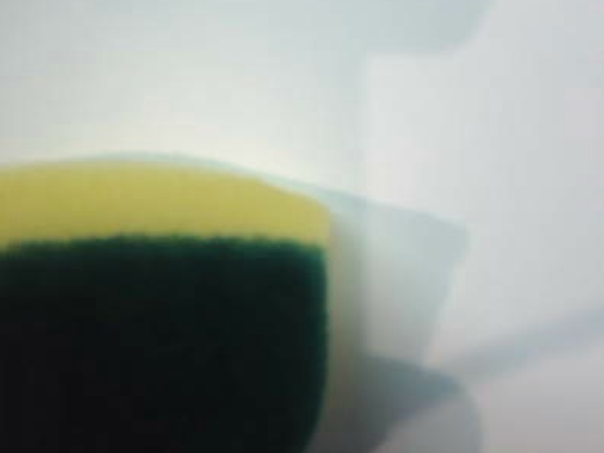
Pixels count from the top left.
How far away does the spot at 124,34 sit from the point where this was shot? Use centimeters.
about 9.6 cm
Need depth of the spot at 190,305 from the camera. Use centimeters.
about 9.4 cm
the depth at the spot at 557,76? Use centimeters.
about 7.9 cm
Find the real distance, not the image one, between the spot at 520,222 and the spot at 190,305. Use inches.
about 1.7 in
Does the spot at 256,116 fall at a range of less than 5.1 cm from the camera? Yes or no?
no
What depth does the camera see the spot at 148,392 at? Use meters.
about 0.097 m
